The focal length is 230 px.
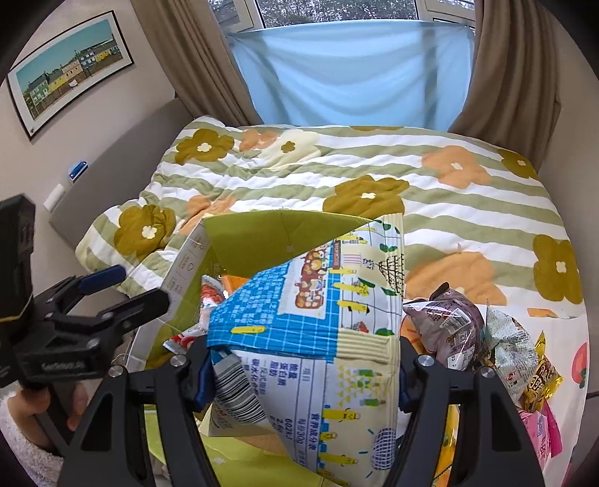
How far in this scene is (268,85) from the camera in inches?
43.44

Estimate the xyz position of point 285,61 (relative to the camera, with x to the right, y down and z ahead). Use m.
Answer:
(-0.085, -1.094, 0.950)

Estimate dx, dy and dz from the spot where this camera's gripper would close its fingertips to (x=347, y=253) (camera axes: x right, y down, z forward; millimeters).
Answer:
(20, -37, -29)

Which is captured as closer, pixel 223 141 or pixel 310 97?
pixel 223 141

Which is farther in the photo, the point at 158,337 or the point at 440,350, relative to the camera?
the point at 158,337

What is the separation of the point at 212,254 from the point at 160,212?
24.46 inches

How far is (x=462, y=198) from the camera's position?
58.3 cm

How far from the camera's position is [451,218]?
0.547 meters

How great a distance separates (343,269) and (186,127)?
1.327 metres

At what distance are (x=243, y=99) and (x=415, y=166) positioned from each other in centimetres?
104.4

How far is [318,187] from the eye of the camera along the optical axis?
2.456 ft

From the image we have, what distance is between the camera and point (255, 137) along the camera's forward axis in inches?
40.94

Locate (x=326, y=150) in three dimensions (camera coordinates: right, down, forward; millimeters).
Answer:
(109, -436, 872)

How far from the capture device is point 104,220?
63.6 centimetres

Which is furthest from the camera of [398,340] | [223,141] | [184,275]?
[223,141]

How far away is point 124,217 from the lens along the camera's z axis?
0.678 meters

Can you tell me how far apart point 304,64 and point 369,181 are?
87.2cm

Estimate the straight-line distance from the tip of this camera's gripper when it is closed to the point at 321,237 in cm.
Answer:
17.2

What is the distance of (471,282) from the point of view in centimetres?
43.6

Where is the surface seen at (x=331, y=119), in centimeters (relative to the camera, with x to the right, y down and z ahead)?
(19.2, -82.4, 120.1)

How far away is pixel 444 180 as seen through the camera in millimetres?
638

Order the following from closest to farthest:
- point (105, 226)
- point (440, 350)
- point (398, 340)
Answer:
point (398, 340) → point (440, 350) → point (105, 226)

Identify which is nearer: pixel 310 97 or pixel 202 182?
pixel 202 182

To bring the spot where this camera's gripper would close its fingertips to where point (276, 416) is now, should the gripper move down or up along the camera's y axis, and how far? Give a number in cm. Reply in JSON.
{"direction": "down", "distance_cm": 2.2}

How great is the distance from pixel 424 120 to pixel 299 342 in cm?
143.5

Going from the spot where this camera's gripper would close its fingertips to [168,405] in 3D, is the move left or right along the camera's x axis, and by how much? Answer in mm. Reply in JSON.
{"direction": "left", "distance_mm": 41}

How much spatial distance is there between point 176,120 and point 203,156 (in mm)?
470
